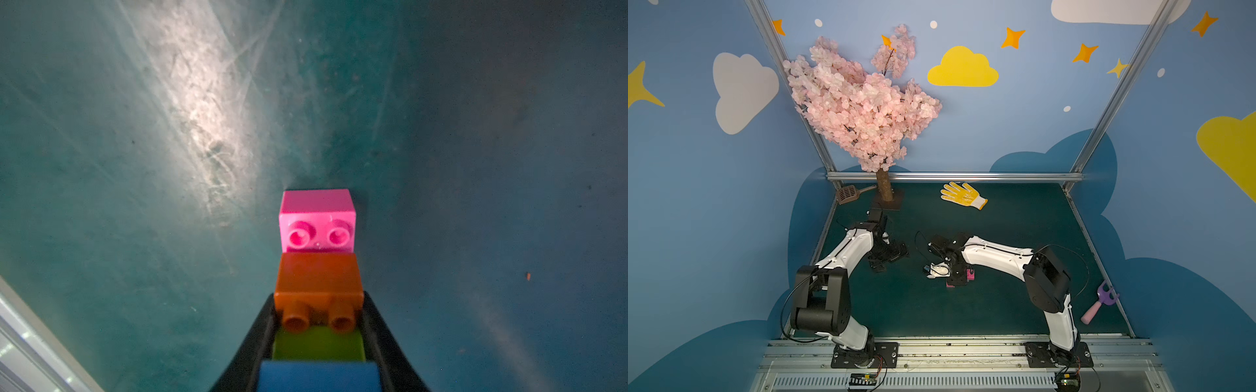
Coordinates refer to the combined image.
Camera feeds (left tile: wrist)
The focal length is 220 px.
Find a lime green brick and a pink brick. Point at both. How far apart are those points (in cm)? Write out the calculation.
Lime green brick: at (318, 344), depth ≈ 7.3 cm
Pink brick: at (318, 221), depth ≈ 9.0 cm
Difference in the image plane ≈ 3.6 cm
Depth difference = 9.0 − 7.3 = 1.7 cm
Straight-line distance = √(difference in the image plane² + depth difference²) = √(3.6² + 1.7²) = 4.0 cm
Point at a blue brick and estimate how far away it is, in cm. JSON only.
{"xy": [318, 376], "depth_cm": 5.6}
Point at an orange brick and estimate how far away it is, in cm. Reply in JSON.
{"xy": [318, 282], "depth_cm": 7.9}
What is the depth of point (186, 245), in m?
0.116
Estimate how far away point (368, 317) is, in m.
0.076
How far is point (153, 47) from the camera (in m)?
0.078
